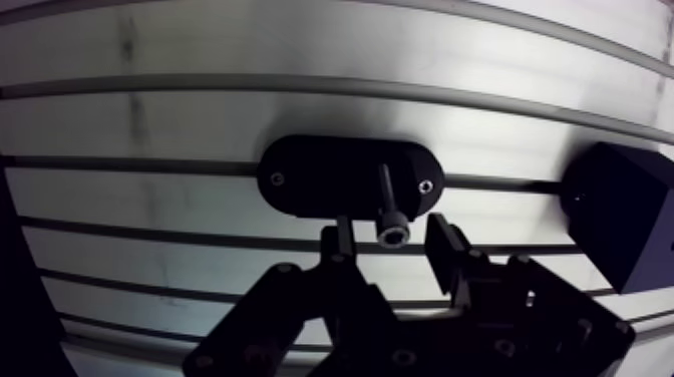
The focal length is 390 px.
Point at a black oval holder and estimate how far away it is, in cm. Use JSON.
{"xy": [321, 178], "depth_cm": 20.5}
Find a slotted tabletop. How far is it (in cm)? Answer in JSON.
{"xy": [201, 120], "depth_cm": 20.2}
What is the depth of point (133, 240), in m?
0.238
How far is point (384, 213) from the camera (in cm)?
18.0
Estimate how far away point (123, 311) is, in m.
0.270
